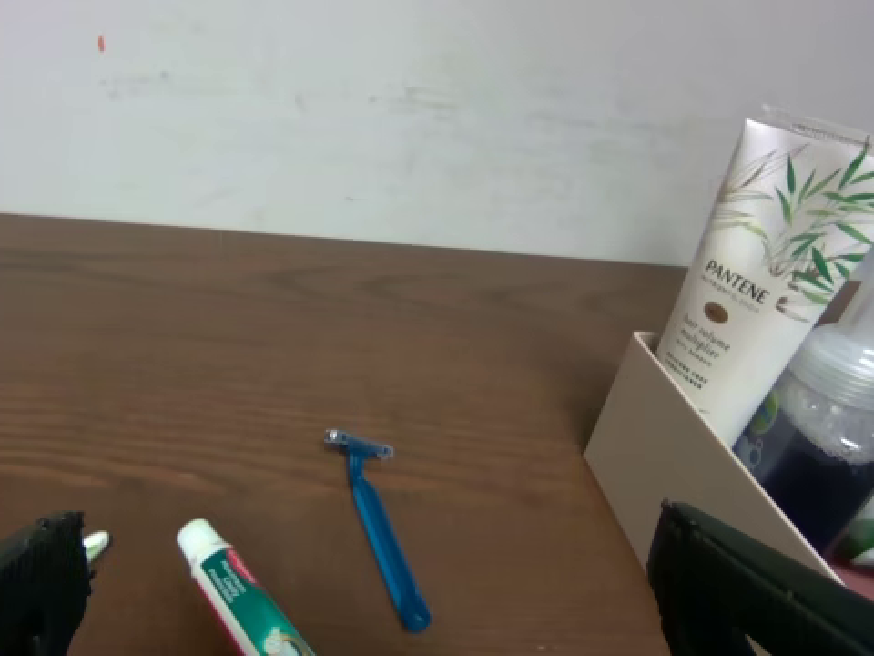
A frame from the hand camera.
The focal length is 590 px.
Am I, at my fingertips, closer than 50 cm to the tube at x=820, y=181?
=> Yes
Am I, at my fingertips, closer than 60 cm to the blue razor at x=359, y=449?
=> Yes
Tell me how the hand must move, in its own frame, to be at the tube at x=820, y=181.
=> Right by 18.3 cm, up by 2.3 cm, forward by 16.3 cm
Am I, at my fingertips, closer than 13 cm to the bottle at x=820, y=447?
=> No
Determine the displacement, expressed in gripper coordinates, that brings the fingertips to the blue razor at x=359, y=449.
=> Right by 0.1 cm, down by 14.5 cm, forward by 21.2 cm
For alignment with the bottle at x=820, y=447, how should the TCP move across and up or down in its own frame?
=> Right by 20.2 cm, down by 8.7 cm
